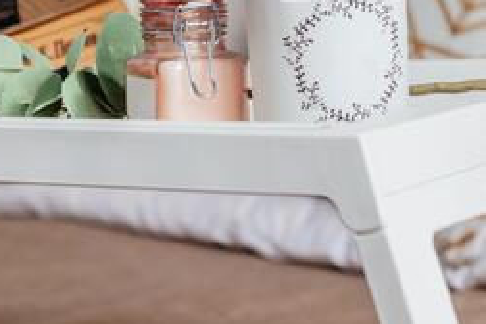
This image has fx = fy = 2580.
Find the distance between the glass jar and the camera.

1.87 m

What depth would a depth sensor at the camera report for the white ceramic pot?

1.82 m

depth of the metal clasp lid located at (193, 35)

1.87 m

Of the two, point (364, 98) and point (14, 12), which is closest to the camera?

point (364, 98)

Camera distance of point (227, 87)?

1.88 m

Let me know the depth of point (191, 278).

2.14 m

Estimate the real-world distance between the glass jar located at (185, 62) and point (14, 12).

0.39 m

